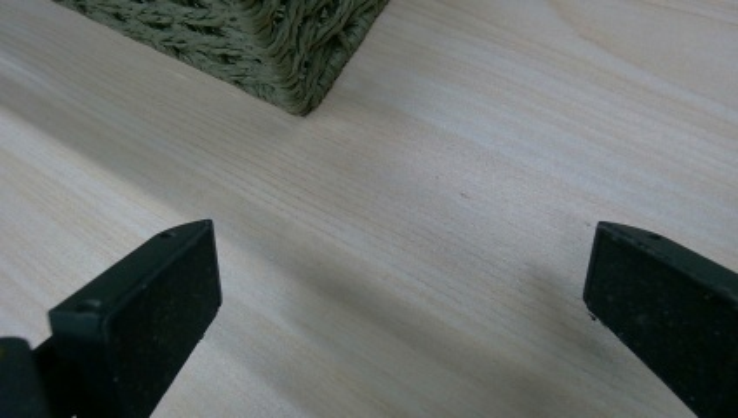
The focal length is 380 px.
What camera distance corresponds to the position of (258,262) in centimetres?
12.1

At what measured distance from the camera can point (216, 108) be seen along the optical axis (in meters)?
0.140

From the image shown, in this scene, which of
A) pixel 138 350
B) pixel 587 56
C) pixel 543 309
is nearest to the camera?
pixel 138 350

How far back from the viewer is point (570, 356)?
101 mm

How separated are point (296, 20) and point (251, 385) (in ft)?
0.344

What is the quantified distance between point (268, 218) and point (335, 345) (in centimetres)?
4.6

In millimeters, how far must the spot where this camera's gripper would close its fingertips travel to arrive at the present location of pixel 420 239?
9

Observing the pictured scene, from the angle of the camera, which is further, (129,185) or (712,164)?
(129,185)

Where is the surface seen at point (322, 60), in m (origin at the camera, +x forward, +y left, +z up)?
(0.125, 0.015, 0.049)

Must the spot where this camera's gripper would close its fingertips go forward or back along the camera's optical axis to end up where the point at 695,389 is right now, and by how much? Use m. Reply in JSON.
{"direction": "back", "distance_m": 0.048}

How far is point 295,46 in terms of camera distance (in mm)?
109

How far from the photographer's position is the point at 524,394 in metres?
0.100

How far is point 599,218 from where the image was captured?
0.365 feet

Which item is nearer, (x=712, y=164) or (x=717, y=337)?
(x=717, y=337)

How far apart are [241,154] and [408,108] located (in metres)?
0.060

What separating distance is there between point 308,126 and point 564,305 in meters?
0.098

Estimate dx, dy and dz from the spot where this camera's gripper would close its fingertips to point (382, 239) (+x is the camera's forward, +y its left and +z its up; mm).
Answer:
(5, 5, -3)

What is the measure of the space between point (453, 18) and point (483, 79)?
0.028m

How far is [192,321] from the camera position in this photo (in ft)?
0.239

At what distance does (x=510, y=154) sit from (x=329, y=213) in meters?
0.061

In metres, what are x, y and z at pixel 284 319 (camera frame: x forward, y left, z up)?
(0.114, 0.025, -0.034)

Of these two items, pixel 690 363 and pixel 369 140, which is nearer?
pixel 690 363

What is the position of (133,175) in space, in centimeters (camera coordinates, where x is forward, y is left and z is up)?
(13.6, 8.5, 1.2)

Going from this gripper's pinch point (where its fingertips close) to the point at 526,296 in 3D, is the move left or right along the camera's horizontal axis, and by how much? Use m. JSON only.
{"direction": "right", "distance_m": 0.036}

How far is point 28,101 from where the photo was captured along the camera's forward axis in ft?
0.504

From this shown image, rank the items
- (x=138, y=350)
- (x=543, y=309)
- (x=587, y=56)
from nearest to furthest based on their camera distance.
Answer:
(x=138, y=350), (x=543, y=309), (x=587, y=56)

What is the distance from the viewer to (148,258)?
0.065 m
